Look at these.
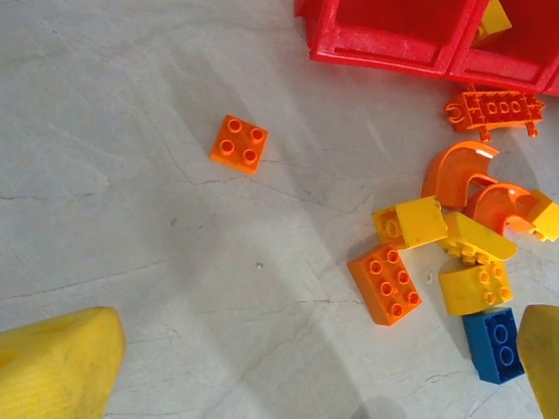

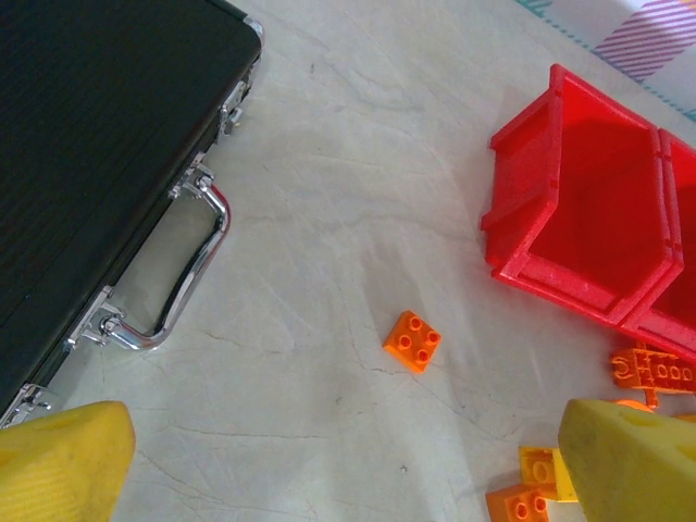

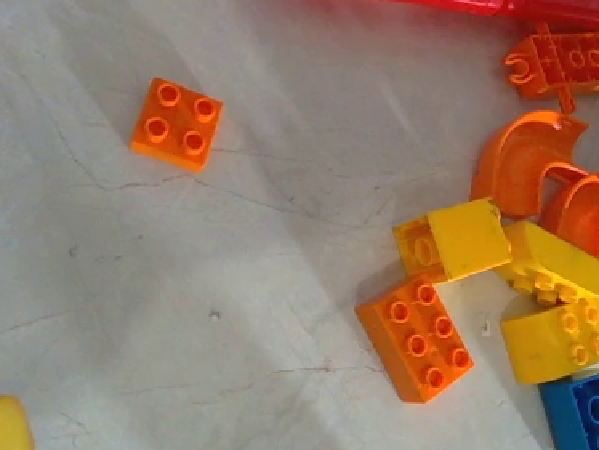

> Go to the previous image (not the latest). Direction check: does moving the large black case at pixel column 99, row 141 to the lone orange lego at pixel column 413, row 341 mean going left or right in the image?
Right
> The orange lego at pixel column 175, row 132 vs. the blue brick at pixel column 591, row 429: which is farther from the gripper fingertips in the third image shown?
The blue brick
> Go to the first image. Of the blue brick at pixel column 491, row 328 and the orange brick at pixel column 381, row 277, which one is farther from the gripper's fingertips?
The blue brick
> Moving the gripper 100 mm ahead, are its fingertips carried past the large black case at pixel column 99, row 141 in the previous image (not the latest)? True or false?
False
